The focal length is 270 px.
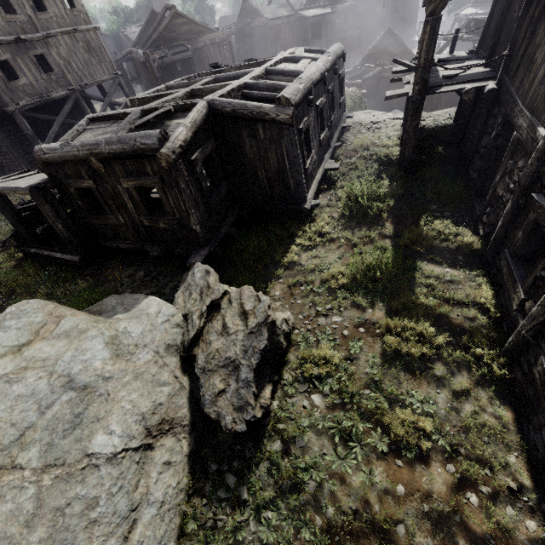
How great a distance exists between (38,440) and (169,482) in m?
1.85

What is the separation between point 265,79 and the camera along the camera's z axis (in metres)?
10.3

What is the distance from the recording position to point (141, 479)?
12.7ft

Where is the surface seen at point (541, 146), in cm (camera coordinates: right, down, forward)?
(457, -215, 463)

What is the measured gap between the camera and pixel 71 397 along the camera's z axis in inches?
160

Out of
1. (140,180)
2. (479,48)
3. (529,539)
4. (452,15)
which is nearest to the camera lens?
(529,539)

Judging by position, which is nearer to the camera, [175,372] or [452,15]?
[175,372]

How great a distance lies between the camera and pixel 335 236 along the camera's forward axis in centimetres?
799

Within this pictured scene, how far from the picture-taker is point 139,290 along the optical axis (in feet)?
25.8

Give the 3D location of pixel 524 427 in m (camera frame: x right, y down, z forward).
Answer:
(3.67, 2.25, 3.96)

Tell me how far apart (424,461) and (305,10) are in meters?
50.4

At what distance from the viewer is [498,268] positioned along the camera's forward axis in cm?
571

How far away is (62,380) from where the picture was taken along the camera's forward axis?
4.16m

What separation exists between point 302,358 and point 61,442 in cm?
388

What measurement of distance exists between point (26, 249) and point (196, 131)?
8245 mm

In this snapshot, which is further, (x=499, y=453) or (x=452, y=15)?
(x=452, y=15)

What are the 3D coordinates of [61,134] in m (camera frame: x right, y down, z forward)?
(-15.53, -10.20, 20.08)

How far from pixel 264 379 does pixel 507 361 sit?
4.07 metres

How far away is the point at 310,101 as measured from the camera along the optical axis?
8.28 metres

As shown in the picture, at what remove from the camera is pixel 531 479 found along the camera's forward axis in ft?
11.8

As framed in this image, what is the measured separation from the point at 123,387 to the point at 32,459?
1239 mm

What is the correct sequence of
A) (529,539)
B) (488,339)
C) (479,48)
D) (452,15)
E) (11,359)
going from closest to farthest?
(529,539) → (11,359) → (488,339) → (479,48) → (452,15)

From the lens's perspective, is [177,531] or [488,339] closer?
[177,531]
